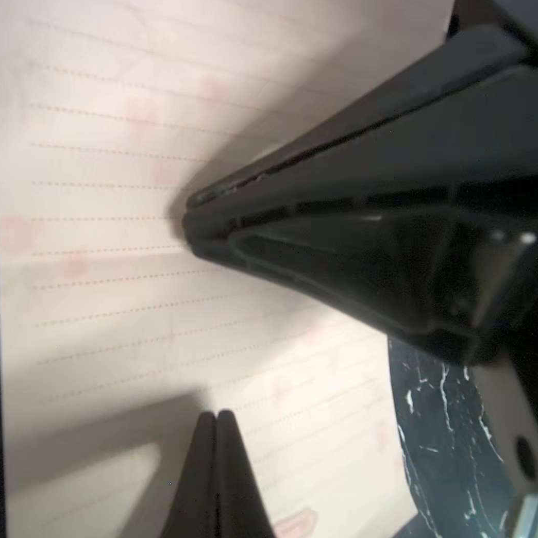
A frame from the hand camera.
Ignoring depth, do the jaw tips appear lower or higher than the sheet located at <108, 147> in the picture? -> The jaw tips are lower in the picture.
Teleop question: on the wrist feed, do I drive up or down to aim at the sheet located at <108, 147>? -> Up in the wrist-cam view.
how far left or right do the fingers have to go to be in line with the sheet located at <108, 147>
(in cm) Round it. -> 3 centimetres to the left, roughly.
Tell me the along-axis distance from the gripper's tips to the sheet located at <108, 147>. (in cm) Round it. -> Roughly 3 centimetres ahead of the tips.
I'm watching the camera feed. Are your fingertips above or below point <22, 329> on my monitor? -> In the image, the fingertips are below point <22, 329>.
